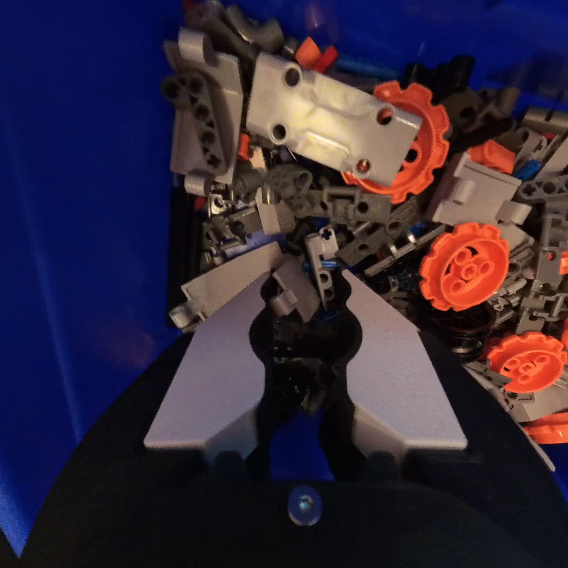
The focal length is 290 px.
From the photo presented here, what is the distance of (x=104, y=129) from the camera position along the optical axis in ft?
0.310

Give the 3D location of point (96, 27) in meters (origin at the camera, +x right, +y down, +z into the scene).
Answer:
(-0.048, -0.066, 0.085)

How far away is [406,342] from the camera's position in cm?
8.5

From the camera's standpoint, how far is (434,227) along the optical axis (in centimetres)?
12.4

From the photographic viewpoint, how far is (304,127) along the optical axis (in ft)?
0.344

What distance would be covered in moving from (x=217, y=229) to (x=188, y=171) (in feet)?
0.101

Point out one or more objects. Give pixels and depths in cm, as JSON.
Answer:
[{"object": "blue bin", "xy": [73, 181], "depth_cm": 8.7}, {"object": "pale grey beam", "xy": [321, 256], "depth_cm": 13.5}]

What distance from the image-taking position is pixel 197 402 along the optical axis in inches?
2.81

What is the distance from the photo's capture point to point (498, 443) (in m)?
0.056

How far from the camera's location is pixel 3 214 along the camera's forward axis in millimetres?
71

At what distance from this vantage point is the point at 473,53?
90 millimetres

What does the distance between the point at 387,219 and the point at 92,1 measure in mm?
108

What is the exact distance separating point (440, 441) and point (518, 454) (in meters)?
0.015

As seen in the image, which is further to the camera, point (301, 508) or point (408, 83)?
point (408, 83)

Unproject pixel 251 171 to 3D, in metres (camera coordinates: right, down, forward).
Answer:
(-0.013, -0.045, 0.125)

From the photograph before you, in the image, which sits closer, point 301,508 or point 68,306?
point 301,508

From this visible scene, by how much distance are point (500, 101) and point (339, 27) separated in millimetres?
64

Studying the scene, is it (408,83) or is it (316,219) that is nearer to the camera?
(408,83)
